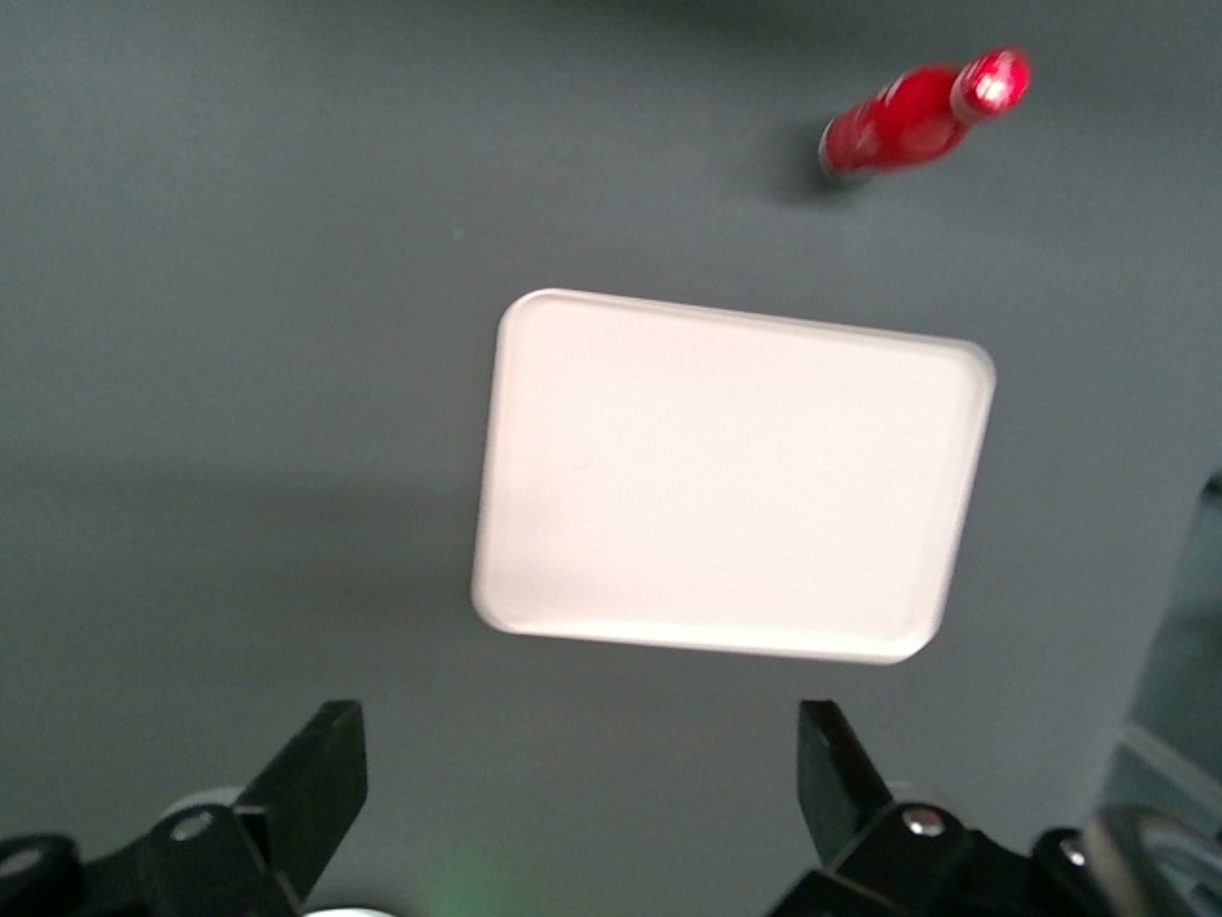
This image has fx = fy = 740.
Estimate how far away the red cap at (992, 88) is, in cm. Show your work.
True size ≈ 2.9 cm
Edges: (978, 58), (1004, 111)
Size in the image = √((1004 − 978)² + (111 − 58)²) = 59 px
Depth = focal length × true size ÷ size in the image = 740 × 2.9 ÷ 59 = 36.4 cm
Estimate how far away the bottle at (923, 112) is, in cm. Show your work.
True size ≈ 5.1 cm
Edges: (900, 76), (948, 151)
Size in the image = √((948 − 900)² + (151 − 76)²) = 89 px
Depth = focal length × true size ÷ size in the image = 740 × 5.1 ÷ 89 = 42.4 cm
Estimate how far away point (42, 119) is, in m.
0.47
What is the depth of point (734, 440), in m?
0.56
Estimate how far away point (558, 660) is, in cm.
58.7
